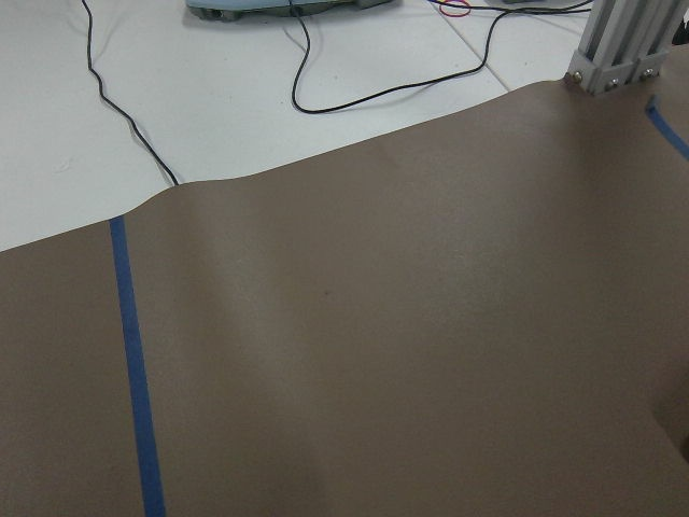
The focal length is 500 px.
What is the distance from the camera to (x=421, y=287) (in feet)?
1.017

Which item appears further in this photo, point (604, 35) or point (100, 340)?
point (604, 35)

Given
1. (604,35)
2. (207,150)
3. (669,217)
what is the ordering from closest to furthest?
1. (669,217)
2. (604,35)
3. (207,150)

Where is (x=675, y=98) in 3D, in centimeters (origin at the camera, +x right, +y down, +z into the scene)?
(25.6, -12.6, 38.6)

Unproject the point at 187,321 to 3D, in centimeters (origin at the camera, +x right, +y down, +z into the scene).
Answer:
(-9.6, 3.7, 30.7)

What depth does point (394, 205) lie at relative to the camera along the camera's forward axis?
0.347 m

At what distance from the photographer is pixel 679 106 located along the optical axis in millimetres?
382

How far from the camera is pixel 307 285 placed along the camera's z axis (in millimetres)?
316

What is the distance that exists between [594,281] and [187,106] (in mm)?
478

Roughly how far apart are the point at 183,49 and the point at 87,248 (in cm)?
40.7

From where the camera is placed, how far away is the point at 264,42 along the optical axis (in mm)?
645

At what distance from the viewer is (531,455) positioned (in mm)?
252

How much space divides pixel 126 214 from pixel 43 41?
1.615ft

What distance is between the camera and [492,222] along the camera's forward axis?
1.094 feet

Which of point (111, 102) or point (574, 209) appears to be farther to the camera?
point (111, 102)

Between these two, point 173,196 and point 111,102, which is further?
point 111,102

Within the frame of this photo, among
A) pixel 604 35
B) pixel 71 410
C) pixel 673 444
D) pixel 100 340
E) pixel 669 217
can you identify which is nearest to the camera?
pixel 673 444

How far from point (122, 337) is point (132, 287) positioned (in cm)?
3.6

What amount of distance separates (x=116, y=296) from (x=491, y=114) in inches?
11.88

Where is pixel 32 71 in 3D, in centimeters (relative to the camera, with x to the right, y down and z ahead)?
(-40.3, -24.5, 64.3)

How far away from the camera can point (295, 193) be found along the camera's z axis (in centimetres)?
35.9

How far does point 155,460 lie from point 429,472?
0.465ft

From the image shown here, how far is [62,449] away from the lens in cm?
26.9
